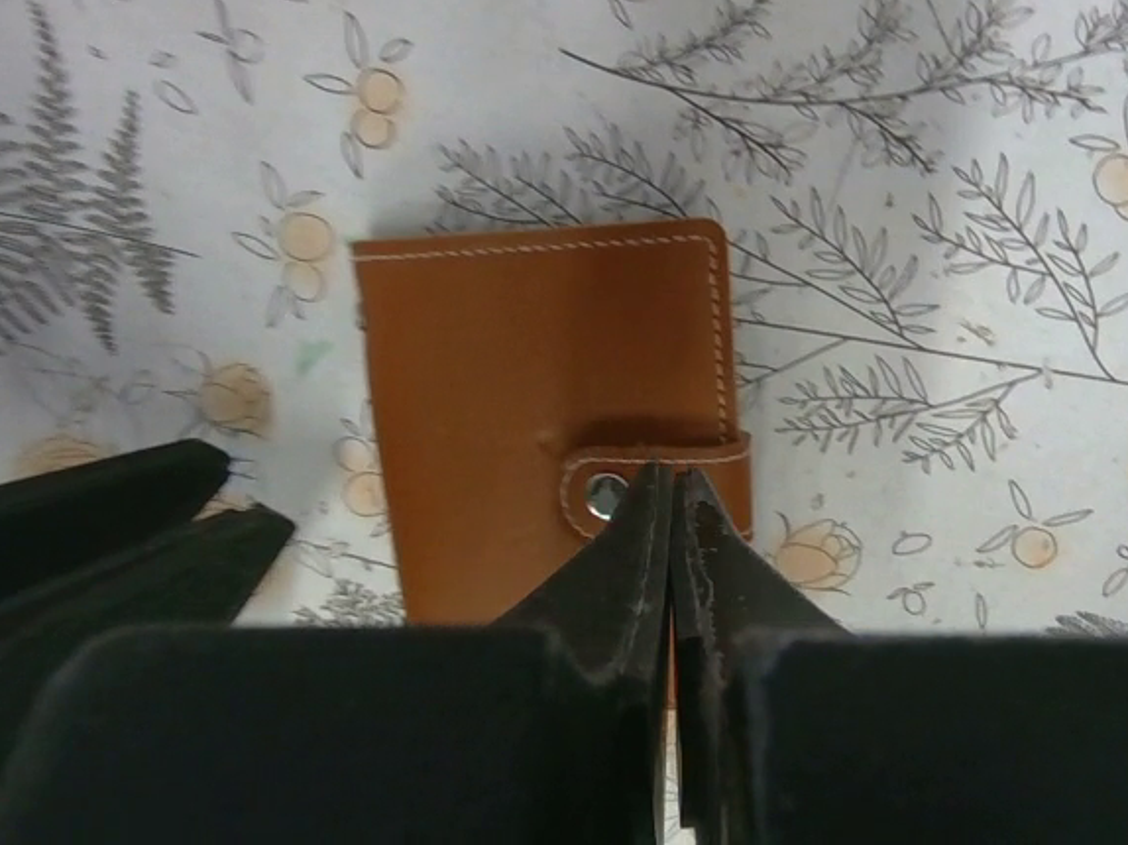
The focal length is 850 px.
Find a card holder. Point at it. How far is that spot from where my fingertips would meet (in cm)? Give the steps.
Where the fingertips would meet: at (673, 487), depth ≈ 14.9 cm
Card holder: at (545, 333), depth ≈ 16.8 cm
Forward = object depth − fingertip depth = 16.8 − 14.9 = 1.9 cm
Right of the fingertips ≈ -2.5 cm
Down from the fingertips ≈ -2.8 cm
Straight-line distance = √(forward² + right² + down²) = √(1.9² + (-2.5)² + (-2.8)²) = 4.2 cm
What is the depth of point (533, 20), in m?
0.170
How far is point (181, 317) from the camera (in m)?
0.197
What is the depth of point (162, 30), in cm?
18.1
